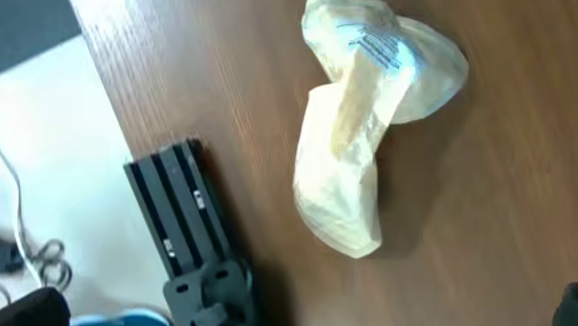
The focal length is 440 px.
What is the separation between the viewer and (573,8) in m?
0.32

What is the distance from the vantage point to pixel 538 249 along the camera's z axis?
0.34 metres

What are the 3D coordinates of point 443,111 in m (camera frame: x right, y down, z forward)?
(0.127, -0.042, 0.343)

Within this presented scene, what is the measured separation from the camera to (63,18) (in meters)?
1.37

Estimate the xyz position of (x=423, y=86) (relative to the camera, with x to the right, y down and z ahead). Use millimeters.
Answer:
(96, -55, 300)

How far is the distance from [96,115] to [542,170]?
1307 millimetres

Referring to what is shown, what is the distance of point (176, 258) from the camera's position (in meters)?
0.38

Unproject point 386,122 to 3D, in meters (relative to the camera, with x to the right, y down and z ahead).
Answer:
(0.069, -0.029, 0.300)

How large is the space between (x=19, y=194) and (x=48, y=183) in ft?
0.35

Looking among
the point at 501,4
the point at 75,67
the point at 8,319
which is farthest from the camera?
the point at 75,67

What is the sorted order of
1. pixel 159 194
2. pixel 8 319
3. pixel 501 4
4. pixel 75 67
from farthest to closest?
pixel 75 67
pixel 159 194
pixel 501 4
pixel 8 319

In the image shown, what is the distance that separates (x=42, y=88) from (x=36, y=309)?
150.5 cm

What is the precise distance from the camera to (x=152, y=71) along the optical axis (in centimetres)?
38.8

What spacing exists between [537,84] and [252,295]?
0.949 ft

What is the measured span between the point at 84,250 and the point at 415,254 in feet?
4.28

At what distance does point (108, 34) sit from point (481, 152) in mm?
333

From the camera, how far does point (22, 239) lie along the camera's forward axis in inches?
57.48

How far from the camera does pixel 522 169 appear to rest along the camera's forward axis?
1.097 feet

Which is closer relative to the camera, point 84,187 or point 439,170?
point 439,170

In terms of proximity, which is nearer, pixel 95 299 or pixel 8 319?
pixel 8 319

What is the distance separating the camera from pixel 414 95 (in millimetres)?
300

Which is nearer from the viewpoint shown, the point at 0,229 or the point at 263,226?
the point at 263,226

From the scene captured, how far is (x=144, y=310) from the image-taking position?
139.0cm
